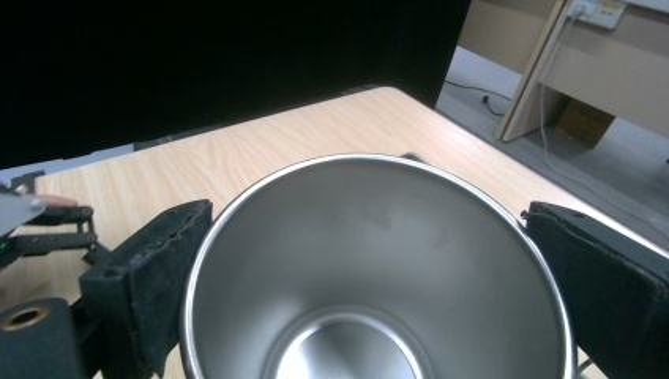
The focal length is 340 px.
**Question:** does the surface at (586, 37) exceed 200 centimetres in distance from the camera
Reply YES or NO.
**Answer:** NO

